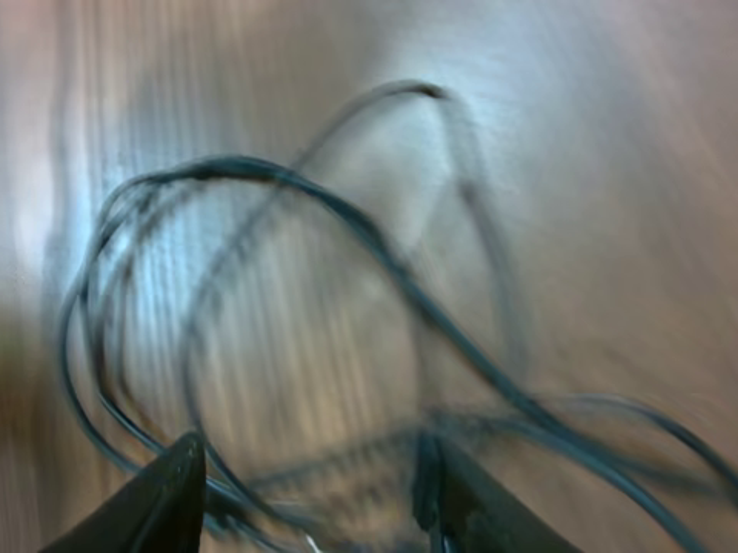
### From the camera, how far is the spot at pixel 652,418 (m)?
~0.165 meters.

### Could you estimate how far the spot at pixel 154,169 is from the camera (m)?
~0.219 meters.

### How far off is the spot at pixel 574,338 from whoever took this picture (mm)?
~174 millimeters.

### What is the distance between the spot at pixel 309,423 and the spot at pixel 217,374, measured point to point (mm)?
~42 millimeters.

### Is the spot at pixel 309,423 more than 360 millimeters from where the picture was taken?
No.

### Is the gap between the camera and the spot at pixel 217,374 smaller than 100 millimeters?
No.

